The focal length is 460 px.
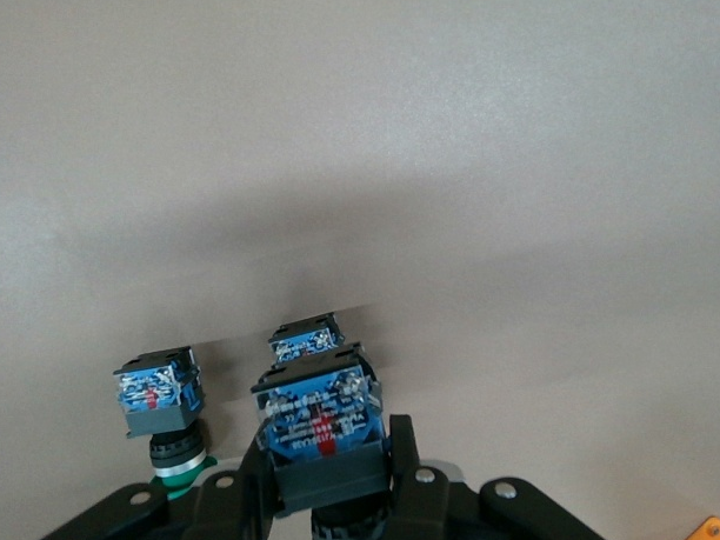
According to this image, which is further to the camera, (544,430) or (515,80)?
(544,430)

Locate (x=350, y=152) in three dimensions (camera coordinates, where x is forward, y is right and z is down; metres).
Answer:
(0.242, -0.005, -0.062)

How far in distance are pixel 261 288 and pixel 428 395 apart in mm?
117

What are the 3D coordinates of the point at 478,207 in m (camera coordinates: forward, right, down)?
(0.245, 0.064, -0.034)

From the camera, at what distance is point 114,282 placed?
0.874 ft

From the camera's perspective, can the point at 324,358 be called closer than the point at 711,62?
Yes

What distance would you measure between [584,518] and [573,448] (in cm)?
5.1

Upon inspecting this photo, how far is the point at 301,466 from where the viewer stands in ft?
0.42

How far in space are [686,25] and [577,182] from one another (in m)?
0.09

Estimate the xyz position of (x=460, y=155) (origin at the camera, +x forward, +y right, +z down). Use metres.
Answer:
(0.239, 0.053, -0.060)

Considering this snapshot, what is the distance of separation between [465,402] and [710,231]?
16.3 cm

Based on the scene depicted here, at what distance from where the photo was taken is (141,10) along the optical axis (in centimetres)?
23.2

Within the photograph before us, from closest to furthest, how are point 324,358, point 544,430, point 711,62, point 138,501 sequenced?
point 138,501 < point 324,358 < point 711,62 < point 544,430

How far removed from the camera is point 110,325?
0.27 meters

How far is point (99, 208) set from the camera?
25.7cm

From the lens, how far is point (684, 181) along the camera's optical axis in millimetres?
235

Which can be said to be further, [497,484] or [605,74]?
[605,74]

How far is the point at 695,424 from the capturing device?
0.869 feet

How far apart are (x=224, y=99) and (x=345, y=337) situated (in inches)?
5.73

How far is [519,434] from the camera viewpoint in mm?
273

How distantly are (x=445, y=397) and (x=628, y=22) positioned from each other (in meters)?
0.22

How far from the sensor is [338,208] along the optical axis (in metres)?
0.25

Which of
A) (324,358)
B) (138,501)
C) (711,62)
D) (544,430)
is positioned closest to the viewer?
(138,501)
